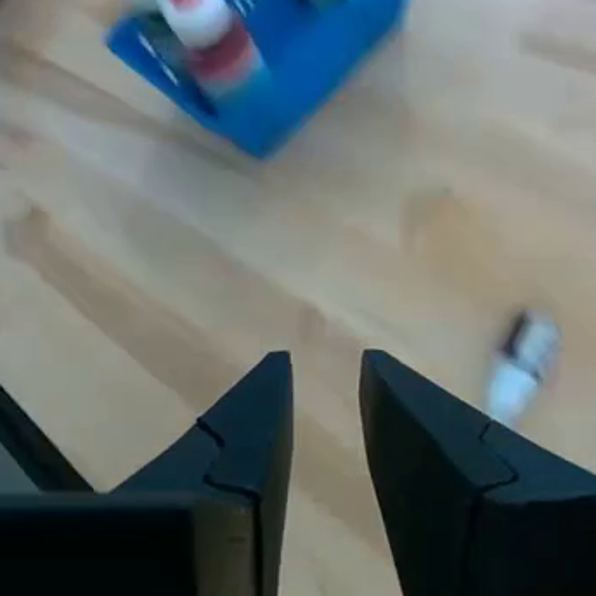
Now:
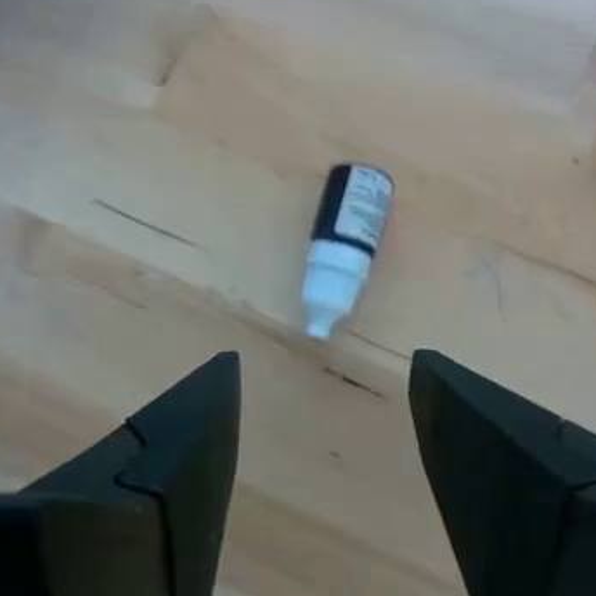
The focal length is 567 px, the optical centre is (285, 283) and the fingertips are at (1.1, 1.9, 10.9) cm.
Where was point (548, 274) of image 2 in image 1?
out of view
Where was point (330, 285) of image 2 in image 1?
[509, 395]
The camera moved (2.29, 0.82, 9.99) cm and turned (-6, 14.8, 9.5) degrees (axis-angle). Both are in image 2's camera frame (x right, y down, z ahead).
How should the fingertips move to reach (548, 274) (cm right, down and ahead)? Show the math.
Same point in image 1: out of view, so can't triangulate
Depth by eye ≈ 16.1 cm
Right of the camera = (x - centre x) * depth / focal length = (548 - 285) * 16.1 / 567 = 7.5 cm
Down from the camera = (y - centre y) * depth / focal length = (274 - 283) * 16.1 / 567 = -0.3 cm
Offset = (right, down, depth) - fingertips = (7.5, -0.3, 16.1) - (1.1, 1.9, 10.9) = (6.4, -2.2, 5.2) cm
Between the fingers? no
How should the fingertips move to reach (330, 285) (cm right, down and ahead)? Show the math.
Same point in image 1: (509, 395)
Lens distortion: small, but the parallax is too slight for a reliable depth
Depth by eye ≈ 15.2 cm
Right of the camera = (x - centre x) * depth / focal length = (330 - 285) * 15.2 / 567 = 1.2 cm
Down from the camera = (y - centre y) * depth / focal length = (285 - 283) * 15.2 / 567 = 0.1 cm
Offset = (right, down, depth) - fingertips = (1.2, 0.1, 15.2) - (1.1, 1.9, 10.9) = (0.1, -1.8, 4.3) cm
Between the fingers? no
